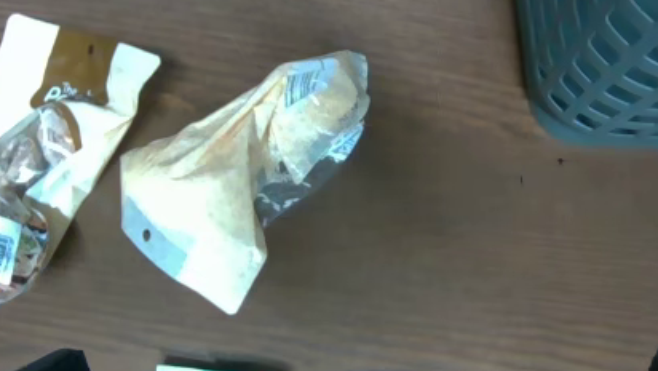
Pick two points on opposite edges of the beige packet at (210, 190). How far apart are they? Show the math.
Actual span ≈ 17.0 cm
Edges: (157, 264), (304, 60)
Span in the image = √((304 − 157)² + (264 − 60)²) = 251 px
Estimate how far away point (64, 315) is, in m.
0.339
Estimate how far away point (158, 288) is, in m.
0.350
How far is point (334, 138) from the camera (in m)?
0.377
